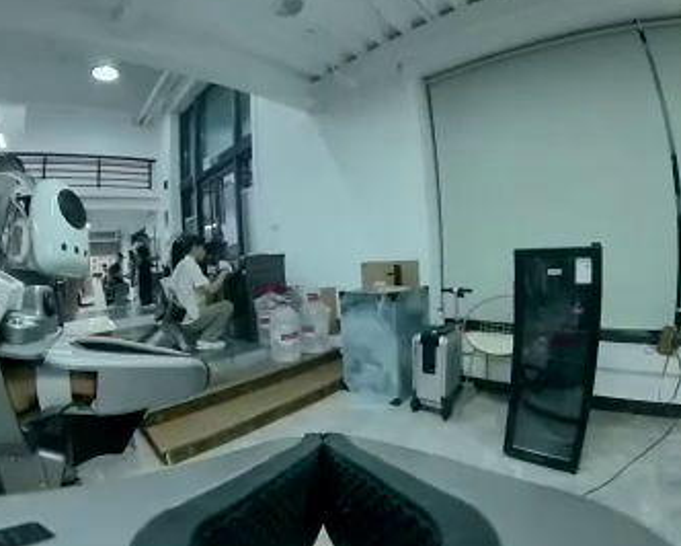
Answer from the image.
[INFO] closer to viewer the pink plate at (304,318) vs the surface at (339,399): no pink plate in view
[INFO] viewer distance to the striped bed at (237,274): striped bed not visible
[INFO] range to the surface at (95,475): 115 cm
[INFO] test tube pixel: not visible
